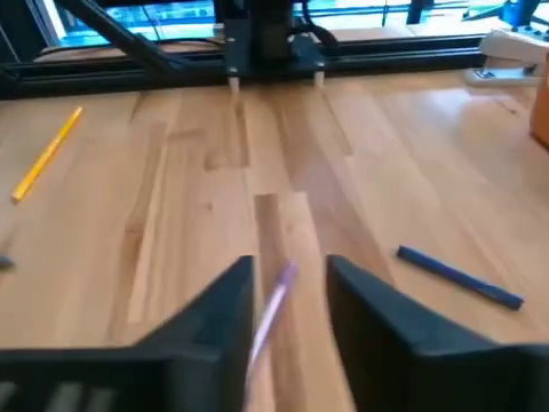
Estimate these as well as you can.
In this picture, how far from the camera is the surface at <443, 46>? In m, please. It's 0.518 m away.
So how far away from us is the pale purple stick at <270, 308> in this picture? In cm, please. Depth: 22.8 cm.
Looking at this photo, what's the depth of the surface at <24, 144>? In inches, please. The depth is 14.7 in.
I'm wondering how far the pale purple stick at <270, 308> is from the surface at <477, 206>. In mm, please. Just about 190 mm.
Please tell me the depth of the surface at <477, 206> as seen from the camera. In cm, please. 30.1 cm or so.
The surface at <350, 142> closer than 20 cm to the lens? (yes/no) No.
